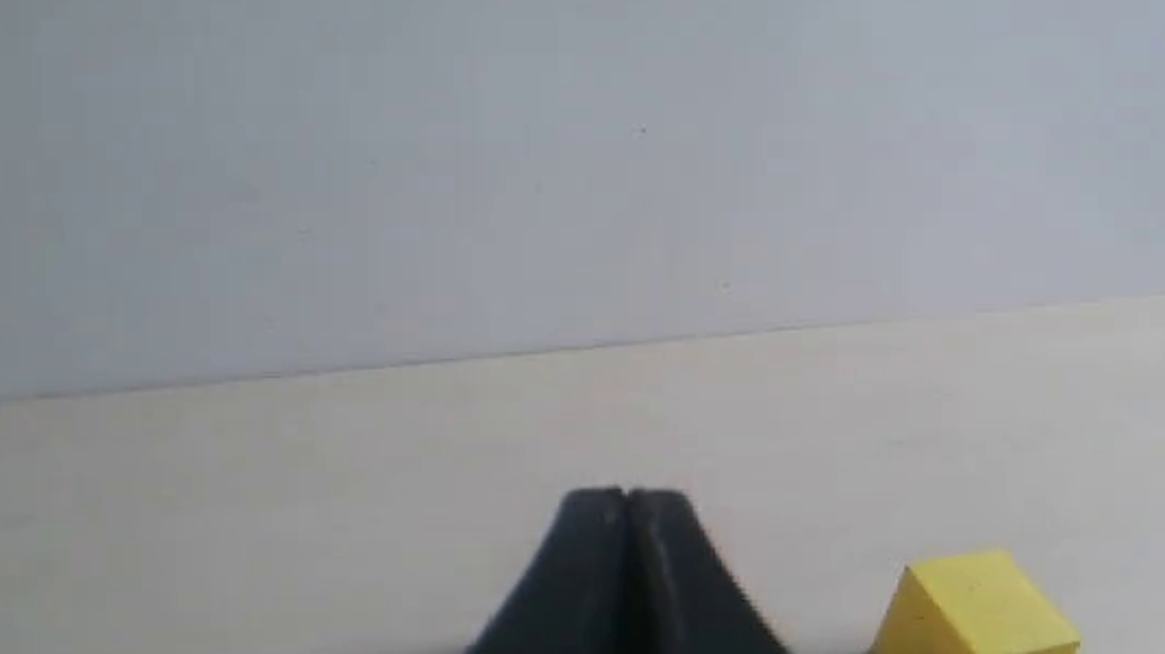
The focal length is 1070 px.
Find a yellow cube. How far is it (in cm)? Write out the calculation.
Pixel: (968, 626)
Opposite edges: (878, 638), (1076, 634)
Apparent span = sqrt((1076 - 878)**2 + (638 - 634)**2) = 198 px
Real span ~ 9.1 cm
Depth = focal length * real span / apparent span = 1070 * 9.1 / 198 = 49.2 cm
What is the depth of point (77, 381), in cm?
59.4
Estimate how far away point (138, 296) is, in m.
0.579
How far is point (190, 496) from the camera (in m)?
0.551
